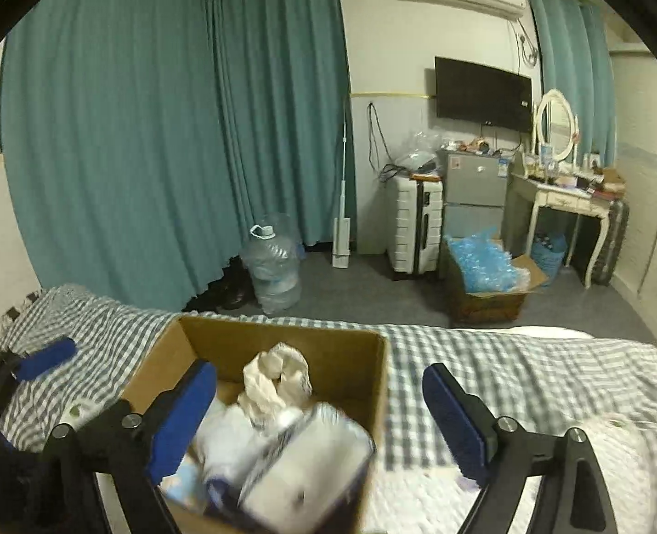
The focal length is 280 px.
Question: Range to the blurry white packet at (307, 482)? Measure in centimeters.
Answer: Its depth is about 11.9 centimeters.

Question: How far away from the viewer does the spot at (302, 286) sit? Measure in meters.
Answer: 1.745 meters from the camera.

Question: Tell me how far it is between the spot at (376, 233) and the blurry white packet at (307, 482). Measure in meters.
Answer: roughly 1.939 meters

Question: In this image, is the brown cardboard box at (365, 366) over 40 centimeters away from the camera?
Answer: no

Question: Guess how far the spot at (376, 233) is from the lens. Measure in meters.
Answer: 1.992 meters or so.

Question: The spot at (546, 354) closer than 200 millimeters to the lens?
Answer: no

